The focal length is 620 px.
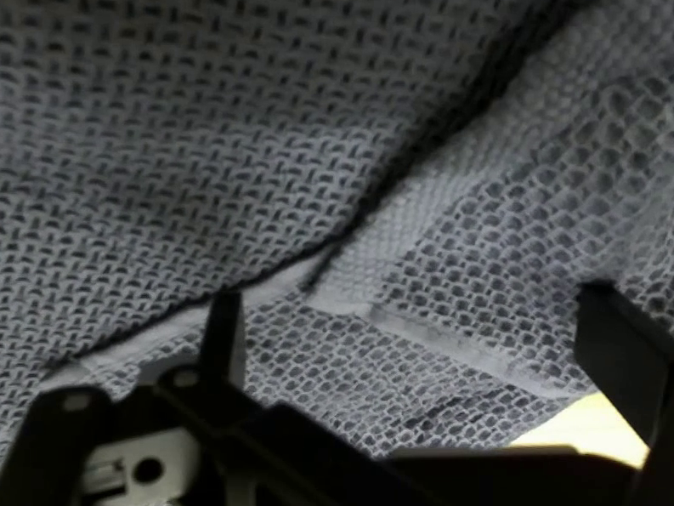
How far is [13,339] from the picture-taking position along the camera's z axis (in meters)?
0.17

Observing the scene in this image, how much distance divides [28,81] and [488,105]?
99 mm

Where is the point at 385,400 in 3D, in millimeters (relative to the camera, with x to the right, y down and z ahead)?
(16, 50, 215)

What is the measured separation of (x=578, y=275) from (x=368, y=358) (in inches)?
2.67

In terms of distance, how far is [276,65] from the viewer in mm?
127

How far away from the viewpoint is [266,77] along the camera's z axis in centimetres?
12.9

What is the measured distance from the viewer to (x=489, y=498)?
0.09 m

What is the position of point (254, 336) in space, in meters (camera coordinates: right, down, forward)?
(-0.025, 0.025, 0.187)

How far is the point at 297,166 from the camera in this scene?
148 mm

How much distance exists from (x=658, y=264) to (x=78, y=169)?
14.7 cm

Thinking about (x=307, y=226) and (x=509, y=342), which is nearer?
(x=307, y=226)

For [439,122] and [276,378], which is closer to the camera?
[439,122]

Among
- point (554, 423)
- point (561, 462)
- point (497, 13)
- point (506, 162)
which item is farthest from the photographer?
point (554, 423)

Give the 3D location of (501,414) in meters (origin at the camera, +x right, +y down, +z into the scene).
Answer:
(0.058, 0.058, 0.227)

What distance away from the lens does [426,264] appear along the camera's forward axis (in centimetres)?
17.2

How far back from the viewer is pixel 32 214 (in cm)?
14.5

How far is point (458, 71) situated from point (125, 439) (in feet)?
0.33

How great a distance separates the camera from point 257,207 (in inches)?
6.06

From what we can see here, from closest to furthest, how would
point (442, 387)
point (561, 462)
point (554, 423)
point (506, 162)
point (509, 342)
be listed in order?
point (561, 462), point (506, 162), point (509, 342), point (442, 387), point (554, 423)

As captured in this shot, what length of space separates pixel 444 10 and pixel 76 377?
143mm

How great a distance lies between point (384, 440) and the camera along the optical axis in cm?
23.0

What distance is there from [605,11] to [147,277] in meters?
0.12

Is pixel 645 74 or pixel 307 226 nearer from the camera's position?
pixel 645 74
